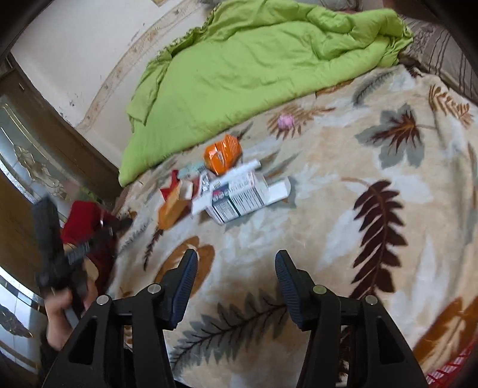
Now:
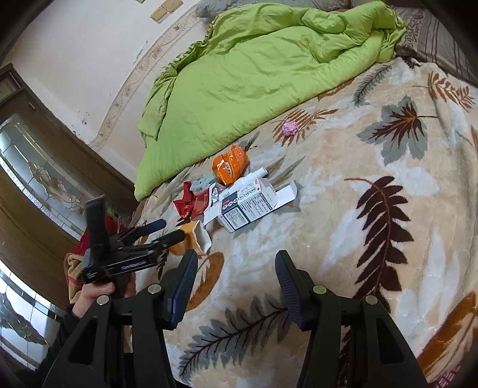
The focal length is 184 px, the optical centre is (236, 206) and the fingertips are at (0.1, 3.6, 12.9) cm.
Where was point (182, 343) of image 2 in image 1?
[171, 338]
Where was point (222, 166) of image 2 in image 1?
[215, 155]
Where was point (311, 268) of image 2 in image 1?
[307, 266]
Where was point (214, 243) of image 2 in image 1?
[203, 235]
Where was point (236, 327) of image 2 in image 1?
[229, 323]
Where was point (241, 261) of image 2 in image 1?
[233, 255]
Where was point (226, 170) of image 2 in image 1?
[218, 159]
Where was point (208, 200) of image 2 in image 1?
[197, 190]
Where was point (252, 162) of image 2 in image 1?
[245, 153]
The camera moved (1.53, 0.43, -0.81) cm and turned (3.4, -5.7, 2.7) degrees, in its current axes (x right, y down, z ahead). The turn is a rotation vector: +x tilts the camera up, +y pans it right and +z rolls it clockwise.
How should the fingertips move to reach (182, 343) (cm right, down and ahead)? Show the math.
Match in image 1: (171, 338)
Lens distortion: significant, but it mostly cancels in the depth
With the camera's turn undone = (171, 338) rotated by (-3.4, 5.7, -2.7) degrees = (195, 354)
Shift in x = 195 - 182 = 13 px
Pixels from centre = 195 - 236 = -41 px
Depth = (focal length × move right - pixels from centre × move ahead) / shift = (184 × 1.53 - (-41) × (-0.81)) / 13 = (281.52 - 33.21) / 13 = 248.31 / 13 = 19.1 cm
Right of the camera ≈ -7.4 cm
Down from the camera ≈ 18.8 cm
Offset = (right, down, depth) - fingertips = (-7.4, 18.8, 19.1) - (0.1, 3.6, 12.9) = (-7.5, 15.2, 6.2) cm
Would the fingertips close on that exact spot? no
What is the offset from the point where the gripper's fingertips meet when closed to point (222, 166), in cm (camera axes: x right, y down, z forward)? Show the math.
Match in image 1: (215, 155)
Lens distortion: small
With the camera's turn undone = (215, 155) rotated by (-3.4, 5.7, -2.7) degrees = (231, 167)
Shift in x = 231 - 222 = 9 px, too small to triangulate
Estimated depth ≈ 30.6 cm
Right of the camera ≈ -2.3 cm
Down from the camera ≈ -6.8 cm
Offset = (right, down, depth) - fingertips = (-2.3, -6.8, 30.6) - (0.1, 3.6, 12.9) = (-2.4, -10.4, 17.7) cm
Would the fingertips close on that exact spot? no
